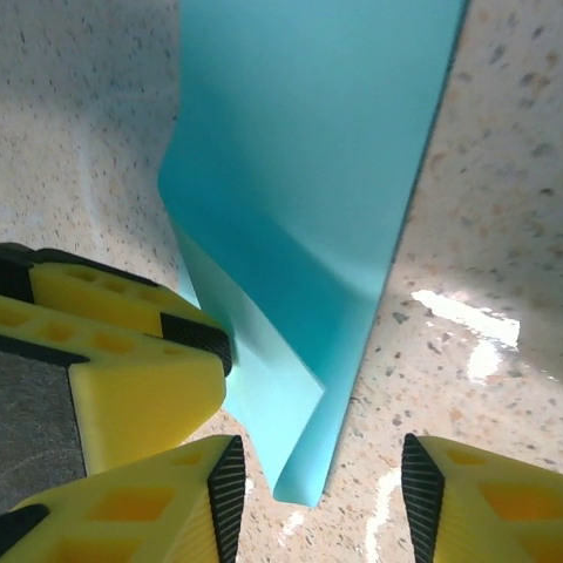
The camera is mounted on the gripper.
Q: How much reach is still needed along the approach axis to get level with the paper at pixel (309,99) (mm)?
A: Roughly 63 millimeters.
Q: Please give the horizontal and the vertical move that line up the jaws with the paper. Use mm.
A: 4 millimeters left, then 63 millimeters up.
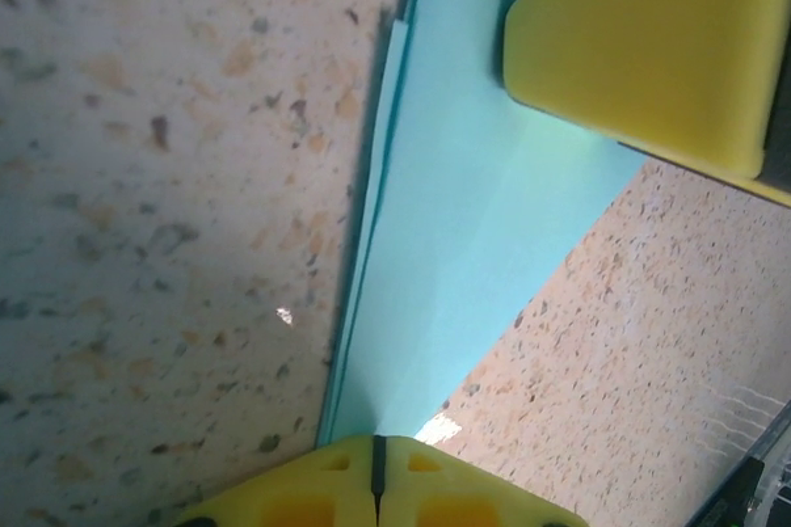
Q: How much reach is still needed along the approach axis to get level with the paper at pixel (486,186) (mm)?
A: Roughly 24 millimeters.
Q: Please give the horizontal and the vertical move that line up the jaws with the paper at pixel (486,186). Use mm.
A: 19 millimeters right, then 45 millimeters up.
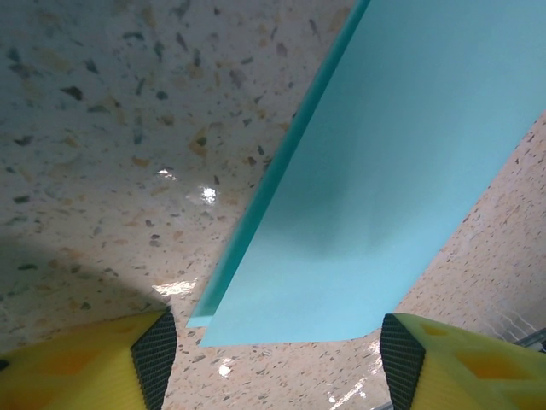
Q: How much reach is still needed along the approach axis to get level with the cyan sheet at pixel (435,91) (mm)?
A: Roughly 27 millimeters.
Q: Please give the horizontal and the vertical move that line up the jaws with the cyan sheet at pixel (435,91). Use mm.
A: 42 millimeters right, then 59 millimeters up.
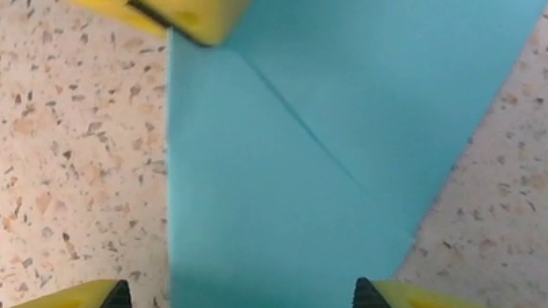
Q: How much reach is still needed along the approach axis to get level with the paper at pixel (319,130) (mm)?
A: Roughly 58 millimeters.
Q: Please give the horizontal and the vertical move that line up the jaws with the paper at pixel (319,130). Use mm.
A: 21 millimeters right, then 4 millimeters up.
